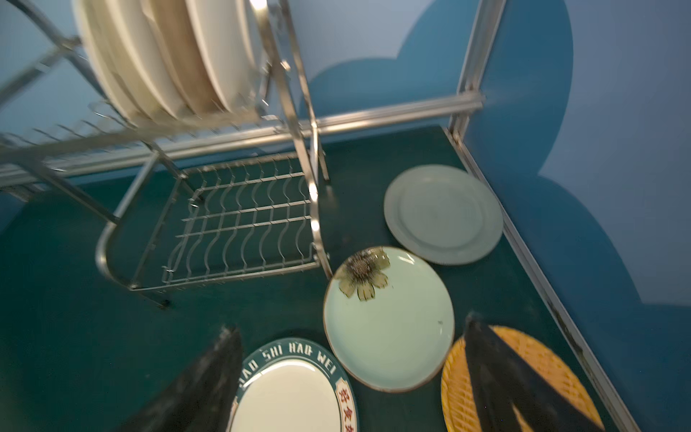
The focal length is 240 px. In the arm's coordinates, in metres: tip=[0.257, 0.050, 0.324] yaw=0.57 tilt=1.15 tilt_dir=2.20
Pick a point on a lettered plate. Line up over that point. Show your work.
Lettered plate: at (293, 390)
Spot straight below the gripper: (373, 395)
Gap right in the picture ≈ -0.113 m
Gap up in the picture ≈ 0.005 m
Picture right, in the arm's axes = (cos(yaw), sin(yaw)) = (cos(0.57), sin(0.57)) = (0.842, 0.540)
Picture up, in the arm's axes = (-sin(yaw), cos(yaw)) = (-0.540, 0.842)
Move = gap right × picture right + gap up × picture up = -0.113 × (0.842, 0.540) + 0.005 × (-0.540, 0.842) = (-0.098, -0.057) m
Target = tip + move = (0.257, 0.050) + (-0.098, -0.057) = (0.159, -0.007) m
Length of the move = √((-0.098)² + (-0.057)²) = 0.113 m
Lined up before the move (within 0.02 m)? 0.113 ≥ 0.02, so no
